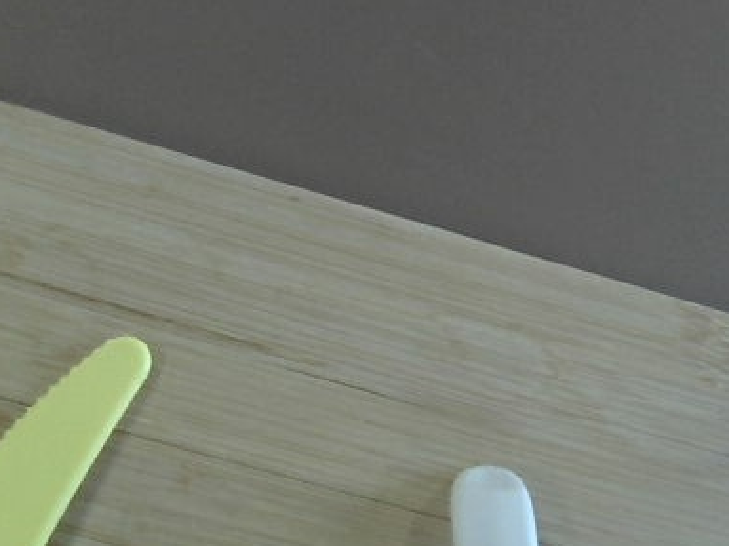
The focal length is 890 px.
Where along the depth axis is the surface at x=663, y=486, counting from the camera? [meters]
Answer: 0.184 m.
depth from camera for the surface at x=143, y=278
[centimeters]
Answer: 18.9 cm.
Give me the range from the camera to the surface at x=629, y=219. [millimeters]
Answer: 217 mm.
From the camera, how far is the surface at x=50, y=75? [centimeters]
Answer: 21.6 cm.
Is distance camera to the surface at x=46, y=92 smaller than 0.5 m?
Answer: Yes.
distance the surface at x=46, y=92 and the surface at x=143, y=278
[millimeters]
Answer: 58 mm.
